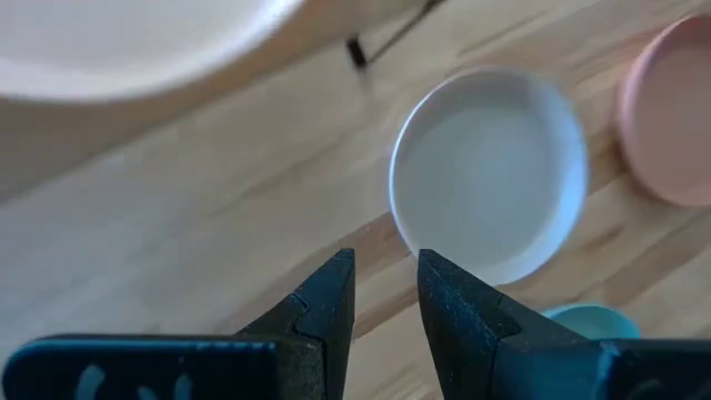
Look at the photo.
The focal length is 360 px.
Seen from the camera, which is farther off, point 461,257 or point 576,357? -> Point 461,257.
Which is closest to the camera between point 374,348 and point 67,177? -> Point 67,177.
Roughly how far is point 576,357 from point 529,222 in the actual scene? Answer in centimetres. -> 33.1 centimeters.
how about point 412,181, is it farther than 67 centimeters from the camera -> No.
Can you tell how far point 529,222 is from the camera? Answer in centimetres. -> 34.3 centimeters.
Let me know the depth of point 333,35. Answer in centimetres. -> 27.9 centimeters.
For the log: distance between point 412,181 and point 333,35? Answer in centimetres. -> 13.4 centimeters.
